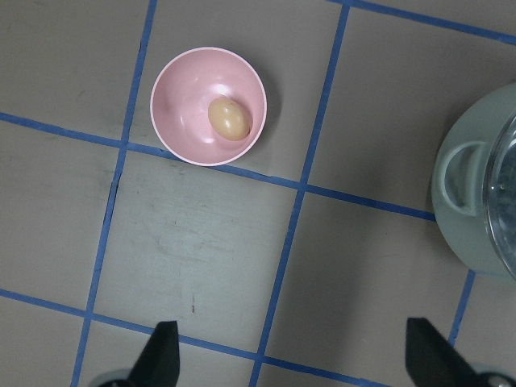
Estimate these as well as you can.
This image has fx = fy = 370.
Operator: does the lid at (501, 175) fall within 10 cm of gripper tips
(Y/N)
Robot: N.
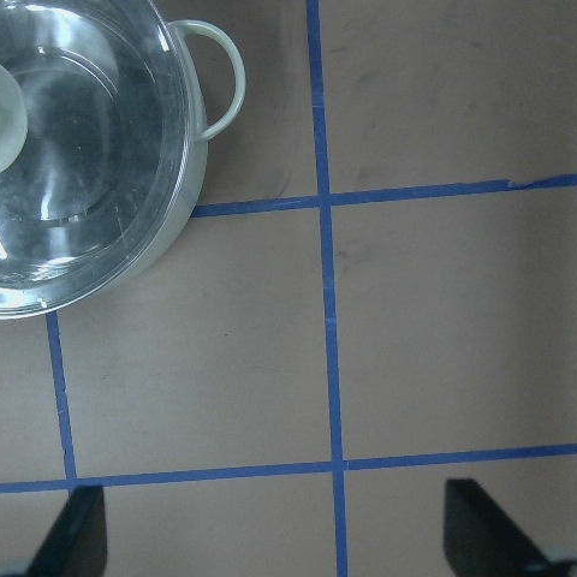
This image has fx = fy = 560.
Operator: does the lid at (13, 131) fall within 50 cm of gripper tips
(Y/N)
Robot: Y.
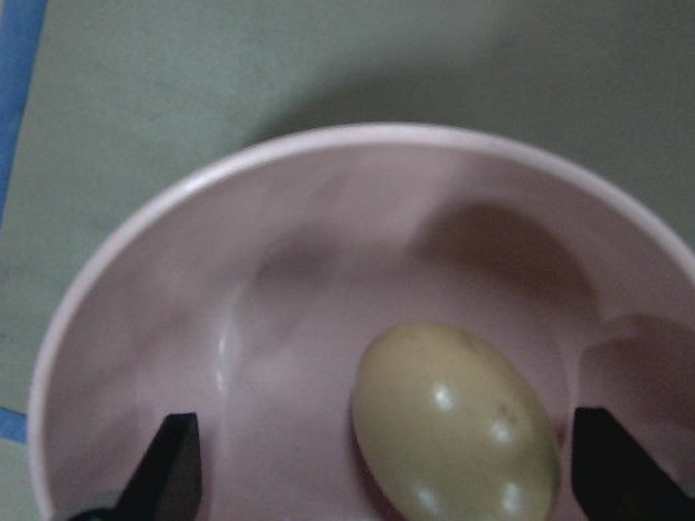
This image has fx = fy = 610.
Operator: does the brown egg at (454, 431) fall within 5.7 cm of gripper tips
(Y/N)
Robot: Y.
